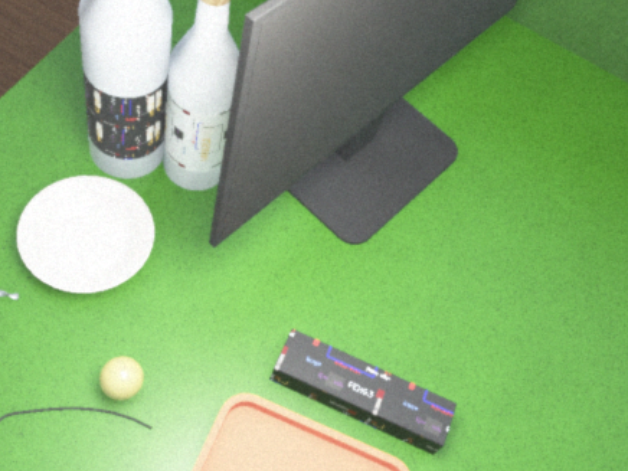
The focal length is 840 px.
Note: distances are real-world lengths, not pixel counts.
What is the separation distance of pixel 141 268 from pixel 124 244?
0.034 meters

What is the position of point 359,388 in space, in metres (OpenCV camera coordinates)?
(0.047, 0.157, 0.870)

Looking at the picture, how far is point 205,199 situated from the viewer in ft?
3.238

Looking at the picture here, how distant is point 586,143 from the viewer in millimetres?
1137

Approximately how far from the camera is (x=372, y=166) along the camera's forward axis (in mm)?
1041

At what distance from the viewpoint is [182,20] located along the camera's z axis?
111.0 cm

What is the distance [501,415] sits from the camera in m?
0.926

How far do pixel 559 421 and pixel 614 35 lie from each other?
21.77 inches

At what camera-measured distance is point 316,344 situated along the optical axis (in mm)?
884

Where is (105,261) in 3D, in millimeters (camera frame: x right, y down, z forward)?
(-228, 28, 922)

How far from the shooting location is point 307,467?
0.857 meters

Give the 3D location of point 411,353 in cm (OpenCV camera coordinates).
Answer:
(10.8, 13.2, 94.1)

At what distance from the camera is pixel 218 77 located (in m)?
0.822

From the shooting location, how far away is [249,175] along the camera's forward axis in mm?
770
